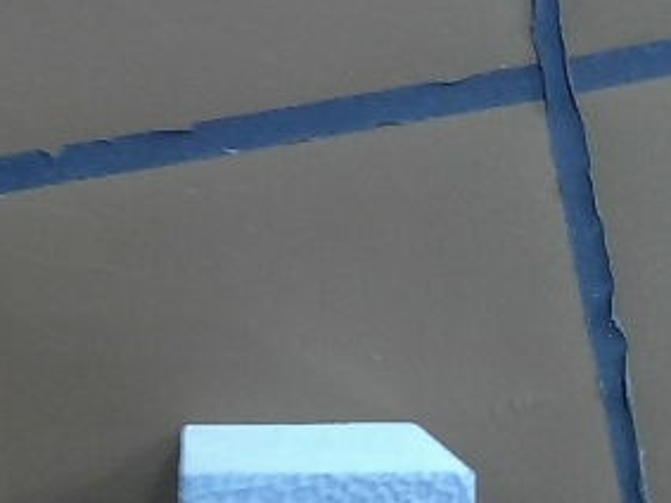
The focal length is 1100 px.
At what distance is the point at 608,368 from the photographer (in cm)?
29.2

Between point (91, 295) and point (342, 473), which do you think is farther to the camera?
point (91, 295)

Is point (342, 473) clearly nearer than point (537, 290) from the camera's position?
Yes

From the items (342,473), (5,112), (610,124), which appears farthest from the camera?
(610,124)

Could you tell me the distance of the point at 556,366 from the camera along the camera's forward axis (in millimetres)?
291

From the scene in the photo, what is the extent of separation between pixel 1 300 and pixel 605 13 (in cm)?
17.4

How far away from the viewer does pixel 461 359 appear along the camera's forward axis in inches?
11.32

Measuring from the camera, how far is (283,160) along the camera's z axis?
0.926 feet

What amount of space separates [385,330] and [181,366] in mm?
53

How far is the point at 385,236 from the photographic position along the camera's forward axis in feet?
0.938

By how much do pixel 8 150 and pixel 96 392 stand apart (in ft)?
0.214

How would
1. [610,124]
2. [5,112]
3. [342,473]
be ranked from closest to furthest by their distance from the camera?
1. [342,473]
2. [5,112]
3. [610,124]

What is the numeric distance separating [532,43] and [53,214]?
0.132m

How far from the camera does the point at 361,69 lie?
0.937 feet

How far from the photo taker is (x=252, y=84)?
0.282 metres

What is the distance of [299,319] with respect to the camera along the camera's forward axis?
0.282m

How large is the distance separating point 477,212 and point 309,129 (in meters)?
0.049

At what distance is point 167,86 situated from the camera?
0.279m

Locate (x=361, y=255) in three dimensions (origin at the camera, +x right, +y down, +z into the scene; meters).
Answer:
(0.007, 0.001, 0.285)

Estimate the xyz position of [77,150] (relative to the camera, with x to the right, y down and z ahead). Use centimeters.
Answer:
(-6.6, -2.6, 27.6)

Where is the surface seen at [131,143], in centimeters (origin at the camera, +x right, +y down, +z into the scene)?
(-5.2, -2.8, 27.7)

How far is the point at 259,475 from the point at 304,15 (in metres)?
0.126

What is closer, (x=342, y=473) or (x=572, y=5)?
(x=342, y=473)
